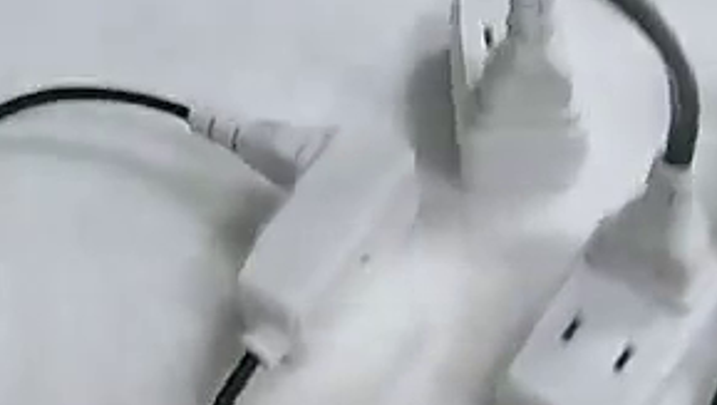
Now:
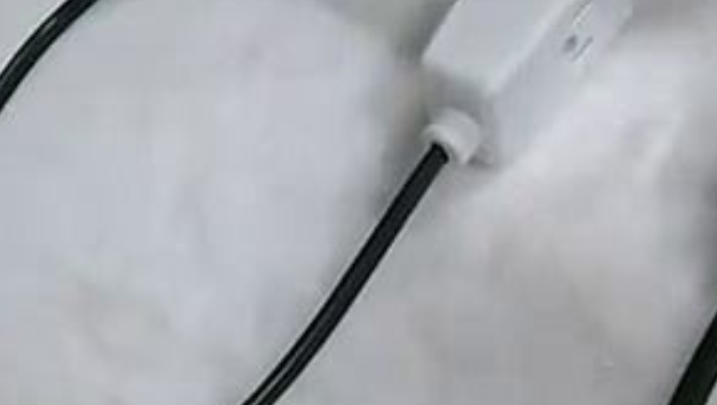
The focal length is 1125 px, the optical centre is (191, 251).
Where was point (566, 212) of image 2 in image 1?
out of view
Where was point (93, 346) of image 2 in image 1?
out of view
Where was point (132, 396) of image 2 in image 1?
out of view
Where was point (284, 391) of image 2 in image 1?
out of view
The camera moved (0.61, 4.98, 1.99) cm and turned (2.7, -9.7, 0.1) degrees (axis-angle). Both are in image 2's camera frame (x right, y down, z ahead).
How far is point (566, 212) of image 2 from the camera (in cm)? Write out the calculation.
Match in image 1: out of view, so can't triangulate
Depth ≈ 20.2 cm
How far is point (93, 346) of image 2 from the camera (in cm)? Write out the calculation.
Match in image 1: out of view, so can't triangulate
Depth ≈ 21.8 cm
